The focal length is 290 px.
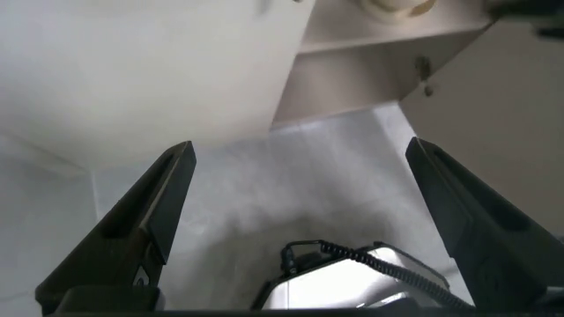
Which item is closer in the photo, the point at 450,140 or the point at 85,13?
the point at 85,13

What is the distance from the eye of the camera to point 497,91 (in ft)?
1.68

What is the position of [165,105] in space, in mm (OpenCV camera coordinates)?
(-169, -84, 424)

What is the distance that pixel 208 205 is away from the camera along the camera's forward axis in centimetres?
72.8

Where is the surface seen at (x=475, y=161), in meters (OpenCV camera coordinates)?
(0.416, -0.001, 0.604)

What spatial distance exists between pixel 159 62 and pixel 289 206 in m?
0.52

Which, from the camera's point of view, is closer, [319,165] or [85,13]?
[85,13]

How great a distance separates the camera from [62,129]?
0.41 metres

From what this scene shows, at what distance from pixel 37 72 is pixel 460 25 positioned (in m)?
0.60

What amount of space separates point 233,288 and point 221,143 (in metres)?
0.35

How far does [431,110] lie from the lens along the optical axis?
660 mm

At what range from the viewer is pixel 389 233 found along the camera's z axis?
0.80 metres

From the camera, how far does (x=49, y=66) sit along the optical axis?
288 millimetres

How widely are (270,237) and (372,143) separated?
1.329 ft

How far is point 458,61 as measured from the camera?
0.56 m

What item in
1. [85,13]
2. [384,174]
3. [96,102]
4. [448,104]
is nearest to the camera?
[85,13]

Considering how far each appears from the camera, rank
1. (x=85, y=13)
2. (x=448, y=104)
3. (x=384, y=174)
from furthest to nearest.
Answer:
(x=384, y=174) > (x=448, y=104) > (x=85, y=13)

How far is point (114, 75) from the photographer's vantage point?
328mm

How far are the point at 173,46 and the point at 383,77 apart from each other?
591mm

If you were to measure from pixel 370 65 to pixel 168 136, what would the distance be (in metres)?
0.53

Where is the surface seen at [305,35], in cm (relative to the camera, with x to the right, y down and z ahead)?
(3.7, -18.3, 41.5)

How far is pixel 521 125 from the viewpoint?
49.6 centimetres

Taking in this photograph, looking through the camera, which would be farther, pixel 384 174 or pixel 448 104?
pixel 384 174
